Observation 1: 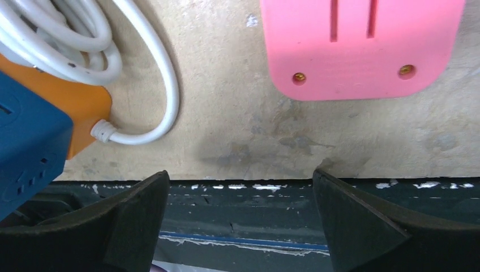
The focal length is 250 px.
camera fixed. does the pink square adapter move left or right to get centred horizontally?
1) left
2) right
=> 1
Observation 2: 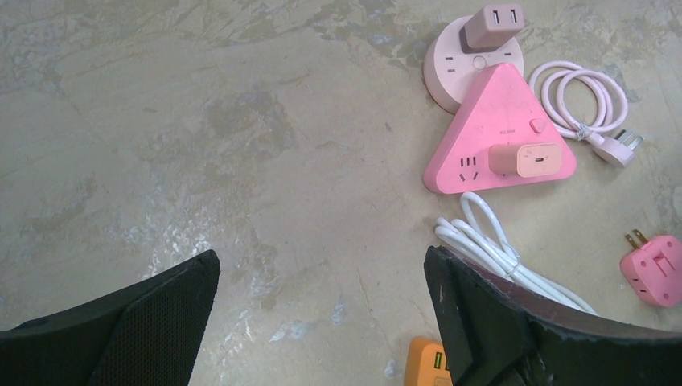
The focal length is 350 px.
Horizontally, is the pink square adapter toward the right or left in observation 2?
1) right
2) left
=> 1
